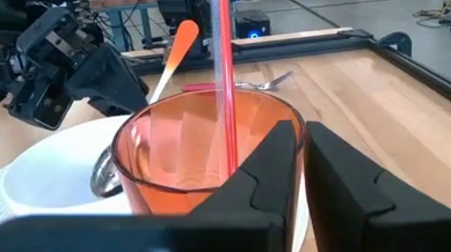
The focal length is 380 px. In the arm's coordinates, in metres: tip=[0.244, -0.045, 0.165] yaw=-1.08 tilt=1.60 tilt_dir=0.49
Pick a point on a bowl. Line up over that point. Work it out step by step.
Bowl: at (48, 176)
Going straight down, the gripper lands: below the image
Offset right in the image ≈ -0.273 m
Offset up in the image ≈ 0.267 m
Image right, in the arm's axes = (cos(yaw), sin(yaw)) = (cos(-1.08), sin(-1.08)) = (0.471, -0.882)
Image up, in the arm's axes = (-sin(yaw), cos(yaw)) = (0.882, 0.471)
Move = offset right × image right + offset up × image up = -0.273 × (0.471, -0.882) + 0.267 × (0.882, 0.471) = (0.107, 0.367) m
Goal = tip + move = (0.244, -0.045) + (0.107, 0.367) = (0.351, 0.322) m
Length of the move = √(0.107² + 0.367²) = 0.382 m
Lined up before moving (within 0.02 m)? 0.382 ≥ 0.02, so no
